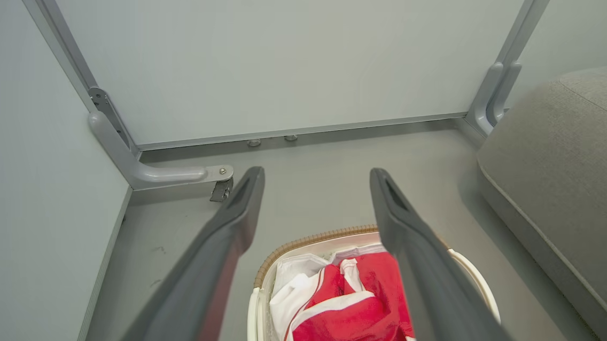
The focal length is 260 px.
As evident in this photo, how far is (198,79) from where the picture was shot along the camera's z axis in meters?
0.554

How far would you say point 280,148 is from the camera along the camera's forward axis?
0.768m

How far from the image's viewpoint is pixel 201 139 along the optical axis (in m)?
0.665

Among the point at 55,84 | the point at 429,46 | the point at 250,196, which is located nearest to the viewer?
the point at 250,196

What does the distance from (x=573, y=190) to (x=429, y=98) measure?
0.417 meters

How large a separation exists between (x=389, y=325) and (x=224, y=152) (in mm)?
603

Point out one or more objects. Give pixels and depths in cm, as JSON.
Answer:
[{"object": "clothing", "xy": [352, 319], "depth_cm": 31.4}]

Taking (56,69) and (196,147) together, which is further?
(196,147)

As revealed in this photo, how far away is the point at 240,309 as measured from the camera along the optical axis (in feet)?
1.531

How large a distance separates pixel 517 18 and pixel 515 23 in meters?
0.010

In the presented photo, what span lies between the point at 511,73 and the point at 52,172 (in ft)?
3.418

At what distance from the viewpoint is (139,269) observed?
519 millimetres

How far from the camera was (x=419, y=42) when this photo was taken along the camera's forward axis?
591mm

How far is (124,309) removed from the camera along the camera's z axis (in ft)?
1.535

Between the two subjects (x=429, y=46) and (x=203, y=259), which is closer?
(x=203, y=259)

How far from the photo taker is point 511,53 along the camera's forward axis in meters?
0.661

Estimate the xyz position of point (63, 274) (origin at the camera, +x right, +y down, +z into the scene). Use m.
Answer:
(-0.327, 0.143, 0.349)

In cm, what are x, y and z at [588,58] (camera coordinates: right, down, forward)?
(88.3, -34.7, 72.1)
